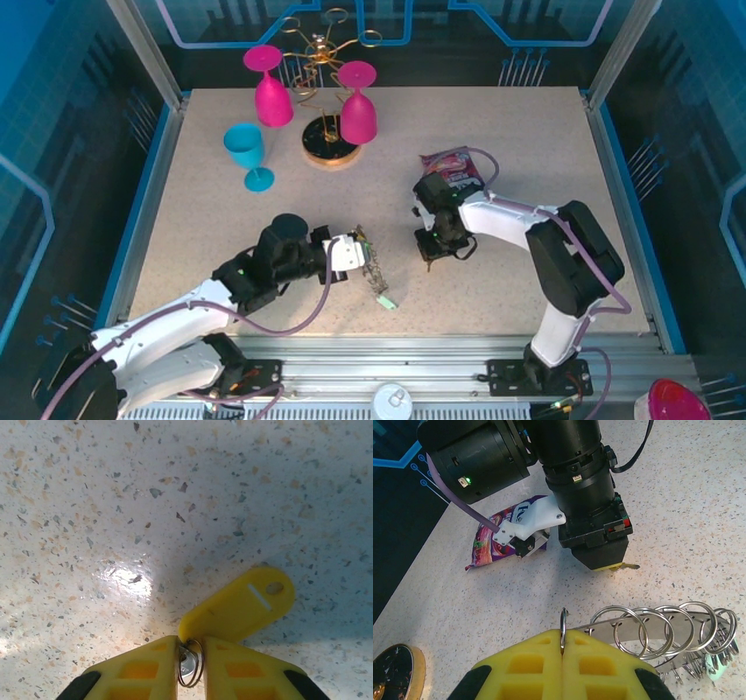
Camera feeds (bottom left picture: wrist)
From where the camera is, is the point at [315, 444] the more distant one compared to the key located at [185, 670]?
Answer:
No.
The table located at [117, 507] — depth? Answer in millimeters. Just the number.
Answer:
82
The yellow tag located at [239, 608] is how far from the camera? Answer in millimeters. Just the number.
Answer:
84
Need depth of the point at [192, 604] from the camera. Answer in millimeters. Just the number.
Answer:
90
Calculate the distance from the yellow tag located at [239, 608] to the table located at [117, 507]. Answer in millimeters. Just the number.
Answer:
58
Along the viewing direction, how far away is the point at [40, 517]? Answer in millimeters. Just the number.
Answer:
88
